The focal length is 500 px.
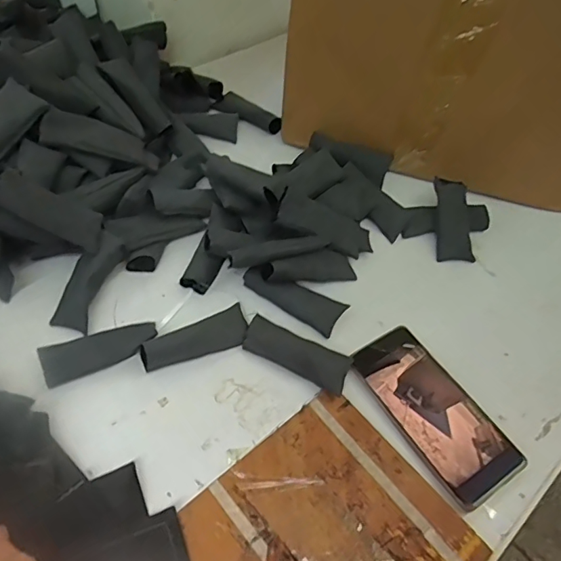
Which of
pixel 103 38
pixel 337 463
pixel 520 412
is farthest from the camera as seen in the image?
pixel 103 38

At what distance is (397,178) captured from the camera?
62.7cm

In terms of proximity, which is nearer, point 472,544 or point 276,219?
point 472,544

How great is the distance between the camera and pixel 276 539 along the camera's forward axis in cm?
37.2

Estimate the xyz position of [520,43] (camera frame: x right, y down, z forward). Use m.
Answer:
(0.270, -0.268, 0.559)

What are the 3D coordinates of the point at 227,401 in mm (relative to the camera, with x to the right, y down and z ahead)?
(-48, 109, 447)

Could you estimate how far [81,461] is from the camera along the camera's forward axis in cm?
40.5

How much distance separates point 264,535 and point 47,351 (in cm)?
24.8

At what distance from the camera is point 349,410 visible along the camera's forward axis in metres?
0.44

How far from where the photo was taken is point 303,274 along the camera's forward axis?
507mm

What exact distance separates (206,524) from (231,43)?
643mm

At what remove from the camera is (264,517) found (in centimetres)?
38.0

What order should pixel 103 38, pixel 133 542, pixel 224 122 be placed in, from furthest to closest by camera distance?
pixel 224 122 → pixel 103 38 → pixel 133 542

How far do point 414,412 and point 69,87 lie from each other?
49.0cm

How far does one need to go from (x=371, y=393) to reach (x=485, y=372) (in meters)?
0.12

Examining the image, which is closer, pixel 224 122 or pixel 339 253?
pixel 339 253

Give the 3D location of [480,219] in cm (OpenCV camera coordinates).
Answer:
(23.6, -7.2, 58.3)

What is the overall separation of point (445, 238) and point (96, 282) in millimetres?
383

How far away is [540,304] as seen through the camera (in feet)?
1.86

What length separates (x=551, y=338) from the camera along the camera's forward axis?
21.21 inches

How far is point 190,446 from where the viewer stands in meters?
0.42

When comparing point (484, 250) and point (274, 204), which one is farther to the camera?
point (484, 250)

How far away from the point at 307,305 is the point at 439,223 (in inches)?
7.67
